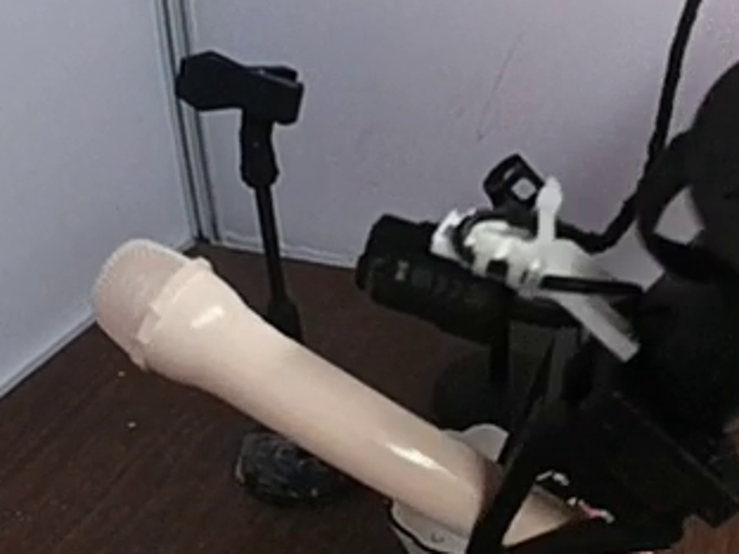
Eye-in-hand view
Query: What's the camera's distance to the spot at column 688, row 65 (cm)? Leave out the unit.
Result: 71.1
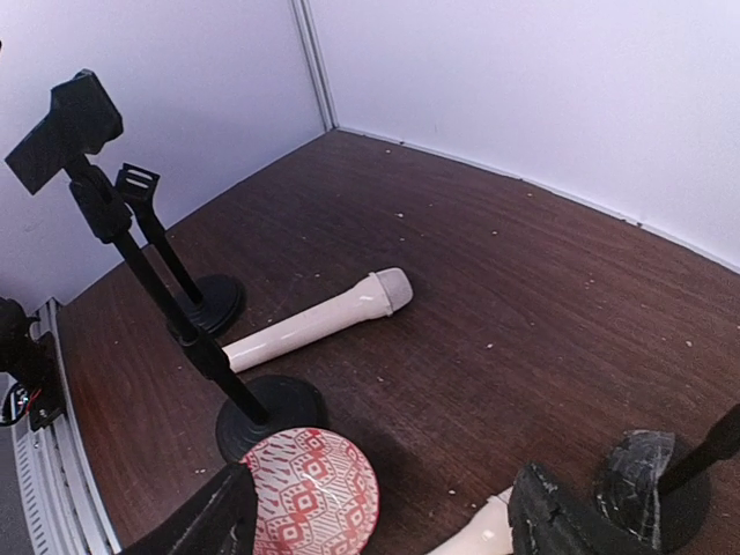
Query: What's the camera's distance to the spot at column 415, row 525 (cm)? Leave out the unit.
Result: 26.5
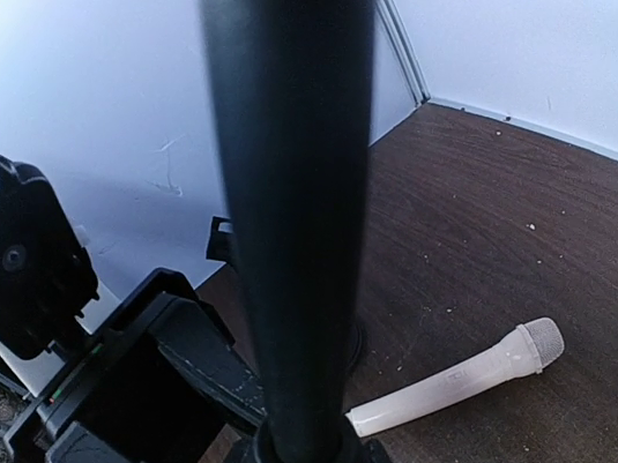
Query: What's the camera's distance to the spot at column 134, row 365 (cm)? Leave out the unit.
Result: 12.4
